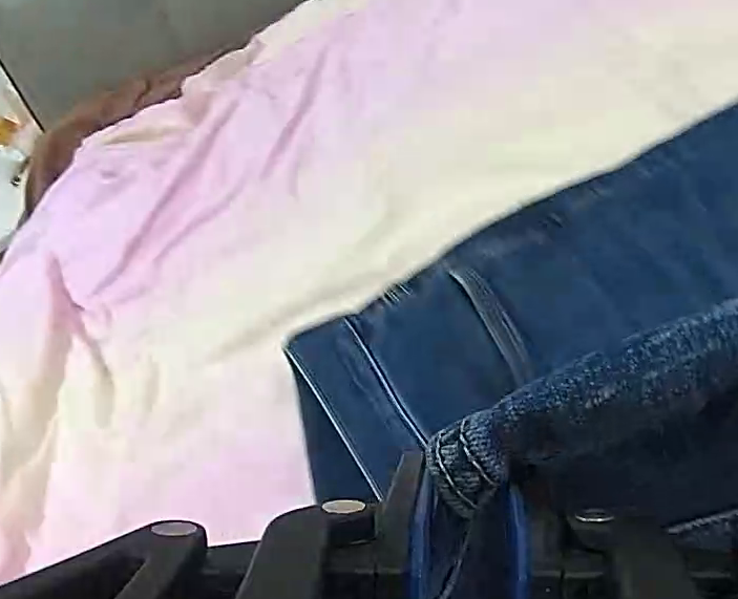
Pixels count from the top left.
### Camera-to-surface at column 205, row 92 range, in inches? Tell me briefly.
About 32.4 inches from the camera.

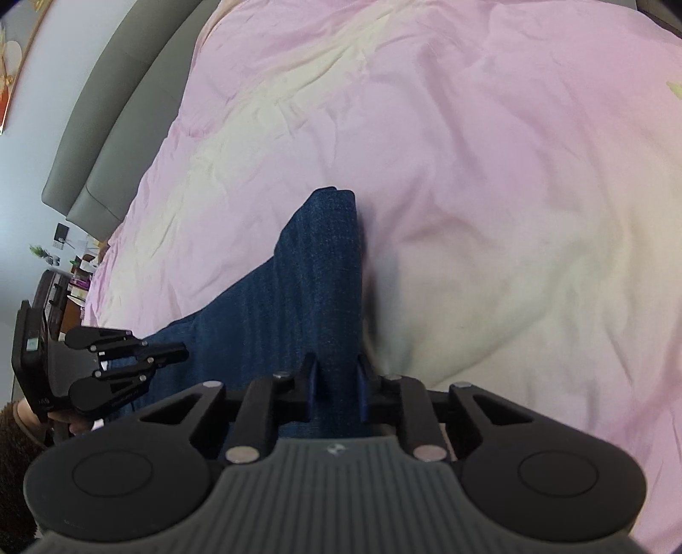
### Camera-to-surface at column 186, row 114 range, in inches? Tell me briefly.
About 25.1 inches from the camera.

